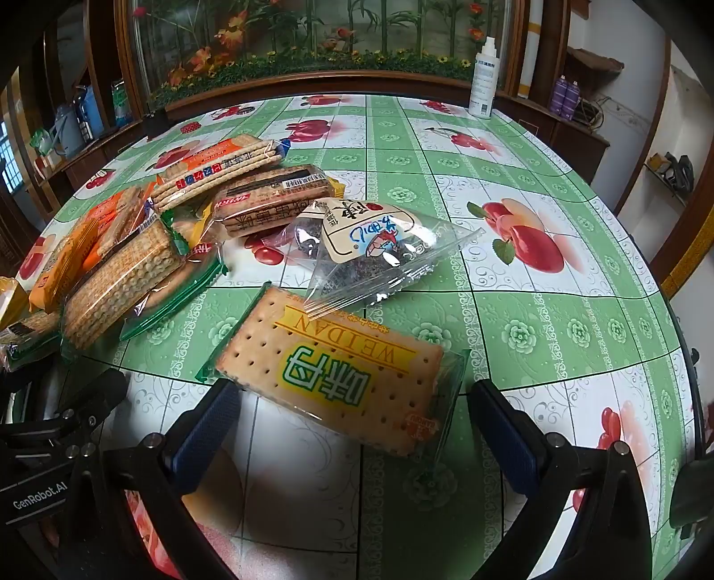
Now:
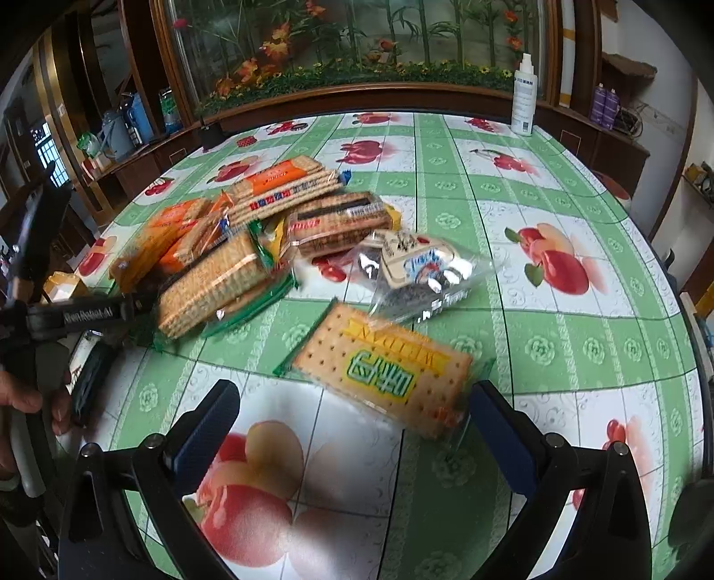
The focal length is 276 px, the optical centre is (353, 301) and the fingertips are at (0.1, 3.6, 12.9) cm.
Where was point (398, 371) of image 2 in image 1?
[350, 371]
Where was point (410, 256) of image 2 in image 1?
[358, 224]
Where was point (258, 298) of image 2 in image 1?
[180, 289]
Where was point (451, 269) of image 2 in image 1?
[411, 239]
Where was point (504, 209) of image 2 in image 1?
[465, 184]
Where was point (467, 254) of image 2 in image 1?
[430, 221]
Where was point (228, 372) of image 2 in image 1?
[150, 380]
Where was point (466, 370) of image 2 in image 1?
[436, 367]
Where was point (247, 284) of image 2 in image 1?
[163, 275]
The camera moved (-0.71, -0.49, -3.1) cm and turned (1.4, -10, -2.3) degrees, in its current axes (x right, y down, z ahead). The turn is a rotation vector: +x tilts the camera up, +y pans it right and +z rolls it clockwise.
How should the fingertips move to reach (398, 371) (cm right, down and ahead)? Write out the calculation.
Same point in image 1: (350, 371)
Lens distortion: too large to triangulate
Depth ~ 12.7 cm
Right of the camera = (x - centre x) * depth / focal length = (398 - 353) * 12.7 / 276 = 2.1 cm
Down from the camera = (y - centre y) * depth / focal length = (371 - 301) * 12.7 / 276 = 3.2 cm
From the fingertips = (right, down, depth) - fingertips = (2.1, 3.2, 12.7) - (0.1, 3.6, 12.9) = (2.0, -0.4, -0.2) cm
Between the fingers? maybe
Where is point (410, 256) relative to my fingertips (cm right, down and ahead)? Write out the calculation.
Same point in image 1: (358, 224)
Lens distortion: small
Without the rotation = (358, 224) rotated by (-1.4, 10, 2.3) degrees = (410, 231)
Parallax in y = 231 - 256 = -25 px
Pixels from centre = 231 - 301 = -70 px
Depth = (focal length * move down - pixels from centre * move ahead) / parallax = (276 * (-0.49) - (-70) * (-3.1)) / (-25) = (-135.24 - 217) / (-25) = -352.24 / (-25) = 14.1 cm
Right of the camera = (x - centre x) * depth / focal length = (410 - 353) * 14.1 / 276 = 2.9 cm
Down from the camera = (y - centre y) * depth / focal length = (256 - 301) * 14.1 / 276 = -2.3 cm
From the fingertips = (right, down, depth) - fingertips = (2.9, -2.3, 14.1) - (0.1, 3.6, 12.9) = (2.8, -5.9, 1.2) cm
Between the fingers? no
